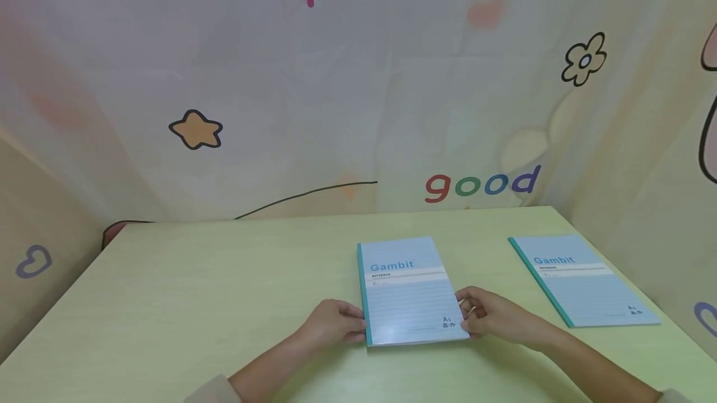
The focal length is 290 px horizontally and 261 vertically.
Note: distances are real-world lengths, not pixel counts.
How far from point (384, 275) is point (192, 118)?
1.481 ft

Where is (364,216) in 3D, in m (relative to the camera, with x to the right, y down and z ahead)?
(0.025, 0.036, 0.664)

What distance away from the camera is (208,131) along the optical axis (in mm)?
519

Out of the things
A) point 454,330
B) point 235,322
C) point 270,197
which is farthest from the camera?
point 270,197

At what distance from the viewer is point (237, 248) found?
23.35 inches

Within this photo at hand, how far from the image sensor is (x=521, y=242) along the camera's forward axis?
1.940 feet

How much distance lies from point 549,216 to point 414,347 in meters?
0.474

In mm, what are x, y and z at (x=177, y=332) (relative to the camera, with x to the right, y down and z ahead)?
(-275, 225, 447)

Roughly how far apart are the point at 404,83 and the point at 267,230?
1.422ft

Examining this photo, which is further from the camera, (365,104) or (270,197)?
(270,197)

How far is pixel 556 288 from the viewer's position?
0.498m

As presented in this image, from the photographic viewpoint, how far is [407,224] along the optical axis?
657 millimetres

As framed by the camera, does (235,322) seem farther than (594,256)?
No

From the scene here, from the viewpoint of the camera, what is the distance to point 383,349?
418 millimetres

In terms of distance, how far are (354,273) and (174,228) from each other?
1.405 feet

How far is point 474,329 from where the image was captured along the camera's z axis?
1.303 feet

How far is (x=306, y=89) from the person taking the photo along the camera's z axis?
1.661 feet

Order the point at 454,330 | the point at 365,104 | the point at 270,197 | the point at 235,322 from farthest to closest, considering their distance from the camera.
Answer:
1. the point at 270,197
2. the point at 365,104
3. the point at 235,322
4. the point at 454,330

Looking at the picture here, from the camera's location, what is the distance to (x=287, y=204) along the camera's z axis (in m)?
0.659

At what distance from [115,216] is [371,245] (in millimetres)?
584

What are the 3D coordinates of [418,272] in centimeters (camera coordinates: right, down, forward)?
(10.9, 13.3, 48.7)

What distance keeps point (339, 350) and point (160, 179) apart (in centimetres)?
50.4

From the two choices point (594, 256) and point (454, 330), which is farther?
point (594, 256)
